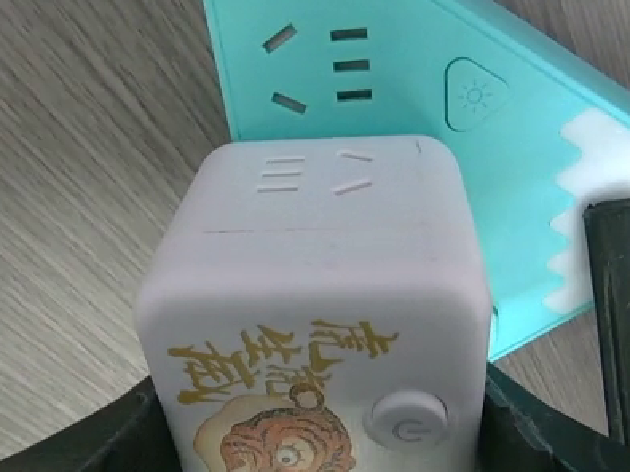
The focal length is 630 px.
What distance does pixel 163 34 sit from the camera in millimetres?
158

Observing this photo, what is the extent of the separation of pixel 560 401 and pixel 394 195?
0.191 m

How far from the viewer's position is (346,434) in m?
0.109

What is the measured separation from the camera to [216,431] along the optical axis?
0.110m

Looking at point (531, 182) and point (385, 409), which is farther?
point (531, 182)

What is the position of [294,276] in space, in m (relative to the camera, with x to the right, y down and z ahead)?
(-0.003, 0.006, 0.097)

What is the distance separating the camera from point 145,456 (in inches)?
4.01

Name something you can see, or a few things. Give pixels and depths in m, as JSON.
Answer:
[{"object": "white cube plug", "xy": [316, 318], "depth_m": 0.097}]

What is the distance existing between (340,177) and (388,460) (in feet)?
0.176

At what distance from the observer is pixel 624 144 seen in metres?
0.139

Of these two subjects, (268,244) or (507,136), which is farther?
(507,136)

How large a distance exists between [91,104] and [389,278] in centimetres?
10.2

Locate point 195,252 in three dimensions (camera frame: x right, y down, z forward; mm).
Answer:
(-19, 3, 103)

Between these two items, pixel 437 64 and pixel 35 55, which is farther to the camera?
pixel 35 55

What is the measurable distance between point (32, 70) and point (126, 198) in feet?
0.126

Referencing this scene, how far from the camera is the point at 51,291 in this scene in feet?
0.601

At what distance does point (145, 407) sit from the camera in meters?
0.107

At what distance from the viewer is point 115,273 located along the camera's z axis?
0.185 meters
